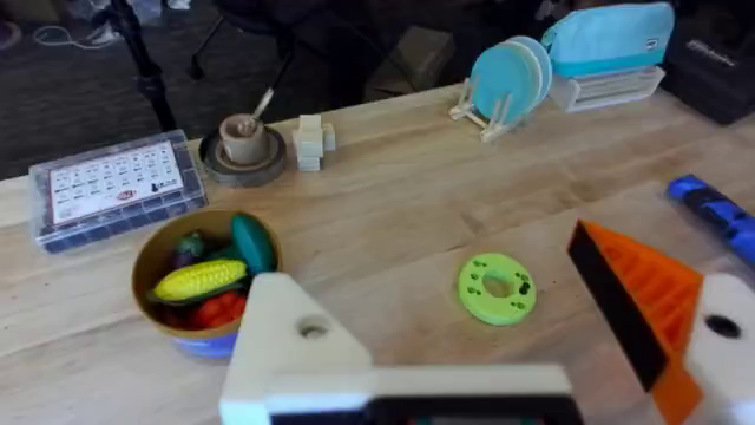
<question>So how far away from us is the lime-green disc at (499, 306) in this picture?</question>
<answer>0.492 meters, roughly.</answer>
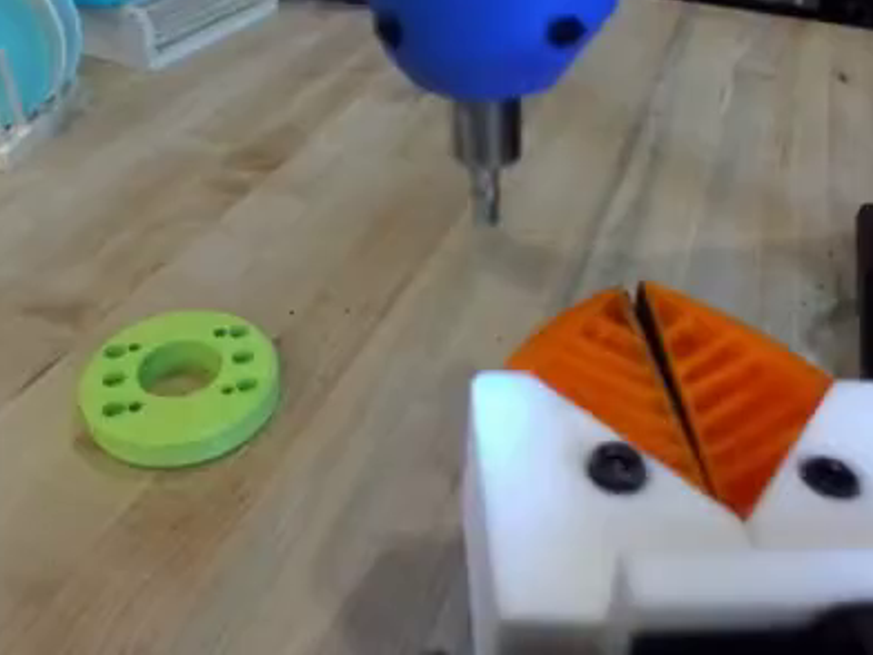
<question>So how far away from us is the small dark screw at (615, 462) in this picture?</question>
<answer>0.119 meters, roughly.</answer>
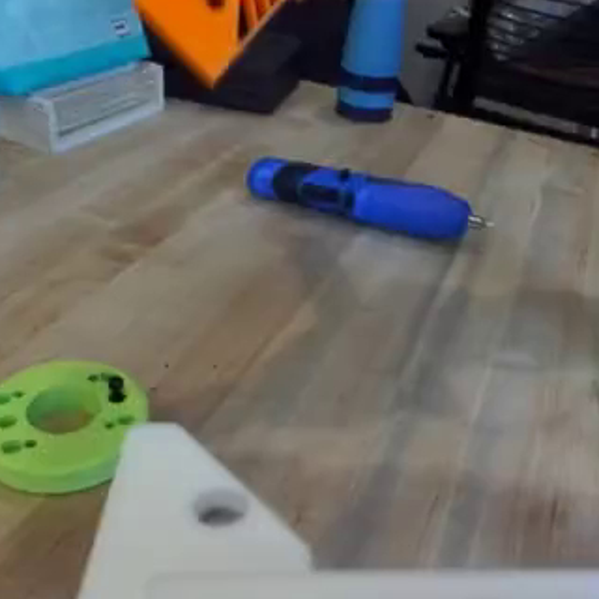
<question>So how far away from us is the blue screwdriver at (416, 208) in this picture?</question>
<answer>0.601 meters, roughly.</answer>
